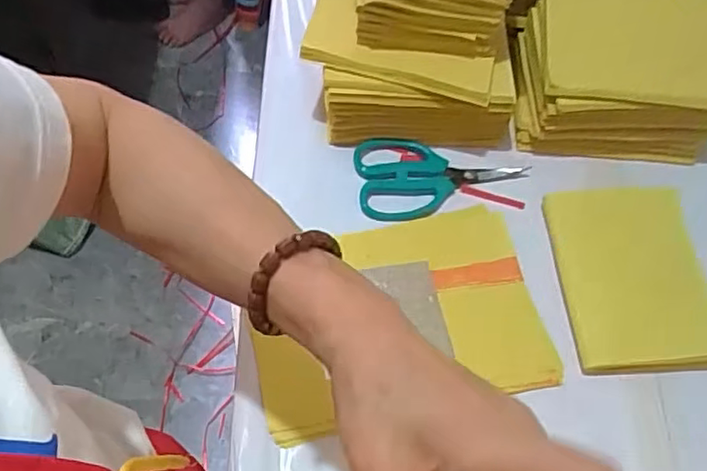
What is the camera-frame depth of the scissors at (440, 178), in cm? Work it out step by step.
Opposite edges: (354, 169), (529, 169)
Real size across the view ≈ 15.4 cm
Size in pixels = 529 - 354 = 175 px
Focal length ≈ 620 px
Distance from the camera = focal length · real size / size in pixels = 620 · 15.4 / 175 = 54.6 cm
